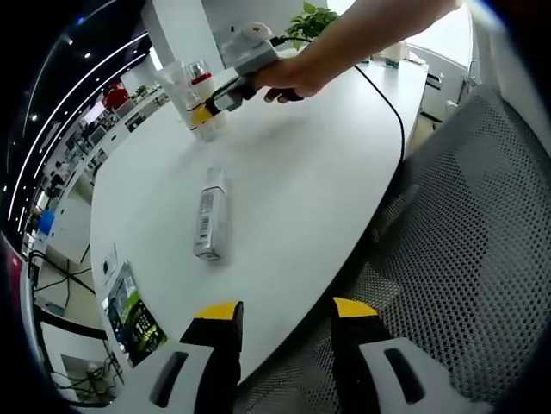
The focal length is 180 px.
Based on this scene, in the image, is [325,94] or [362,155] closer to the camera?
[362,155]

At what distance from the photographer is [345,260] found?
0.16 meters

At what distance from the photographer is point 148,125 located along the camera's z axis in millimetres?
576

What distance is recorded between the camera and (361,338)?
64mm

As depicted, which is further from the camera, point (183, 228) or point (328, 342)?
point (183, 228)

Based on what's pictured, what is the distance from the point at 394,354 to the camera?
0.151 ft

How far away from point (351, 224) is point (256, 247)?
10.0 cm

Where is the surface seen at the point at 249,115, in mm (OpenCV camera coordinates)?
(-75, -223, 345)

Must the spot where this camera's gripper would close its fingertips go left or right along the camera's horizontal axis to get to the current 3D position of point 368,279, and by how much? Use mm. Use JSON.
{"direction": "right", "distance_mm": 81}

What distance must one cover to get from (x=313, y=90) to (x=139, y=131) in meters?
0.83

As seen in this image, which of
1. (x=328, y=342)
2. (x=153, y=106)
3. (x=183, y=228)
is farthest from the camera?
(x=153, y=106)

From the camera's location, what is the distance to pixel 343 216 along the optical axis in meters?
0.18

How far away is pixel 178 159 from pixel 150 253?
0.663 feet

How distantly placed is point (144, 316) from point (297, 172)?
27.7 centimetres

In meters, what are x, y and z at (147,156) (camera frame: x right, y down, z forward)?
(-0.372, -0.168, 0.374)

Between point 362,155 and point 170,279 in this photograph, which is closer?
point 170,279

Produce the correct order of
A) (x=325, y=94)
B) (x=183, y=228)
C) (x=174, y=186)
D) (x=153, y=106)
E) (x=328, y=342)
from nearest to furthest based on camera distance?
(x=328, y=342)
(x=183, y=228)
(x=174, y=186)
(x=325, y=94)
(x=153, y=106)

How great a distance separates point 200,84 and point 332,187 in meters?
0.31

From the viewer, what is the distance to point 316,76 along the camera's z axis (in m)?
0.20

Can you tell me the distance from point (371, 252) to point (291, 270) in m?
0.08

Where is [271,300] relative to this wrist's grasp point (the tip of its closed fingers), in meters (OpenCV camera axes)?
(-0.008, 0.024, 0.028)

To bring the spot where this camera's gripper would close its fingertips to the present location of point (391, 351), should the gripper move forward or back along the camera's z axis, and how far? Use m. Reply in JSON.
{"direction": "back", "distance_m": 0.075}

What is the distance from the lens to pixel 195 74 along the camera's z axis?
0.24 metres

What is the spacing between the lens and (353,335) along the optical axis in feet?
0.22

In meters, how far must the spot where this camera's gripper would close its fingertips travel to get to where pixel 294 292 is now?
0.04

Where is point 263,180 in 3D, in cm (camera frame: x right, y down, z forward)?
(-2.6, -4.8, 22.9)

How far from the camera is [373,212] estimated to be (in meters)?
0.18
